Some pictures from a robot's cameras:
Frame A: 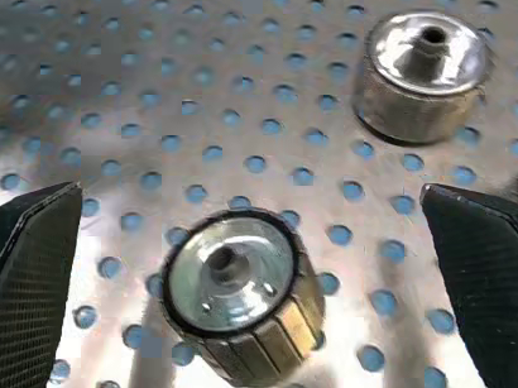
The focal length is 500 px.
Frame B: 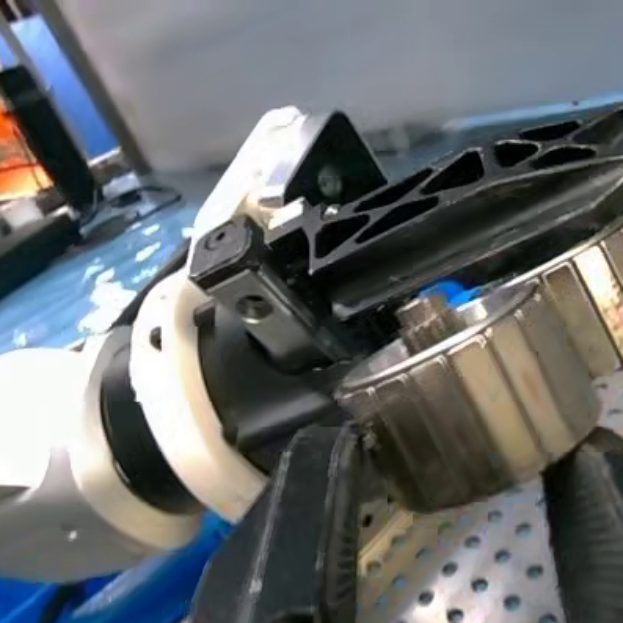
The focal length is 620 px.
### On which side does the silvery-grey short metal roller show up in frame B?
Right

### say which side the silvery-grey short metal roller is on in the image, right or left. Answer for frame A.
Right

